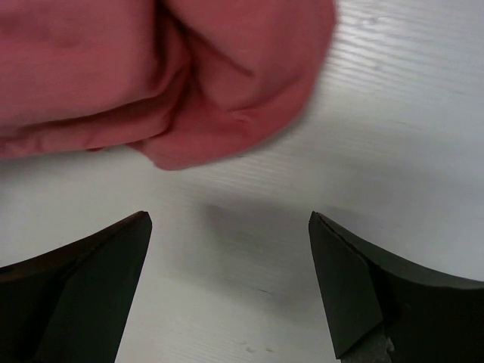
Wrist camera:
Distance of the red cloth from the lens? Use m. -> 0.167
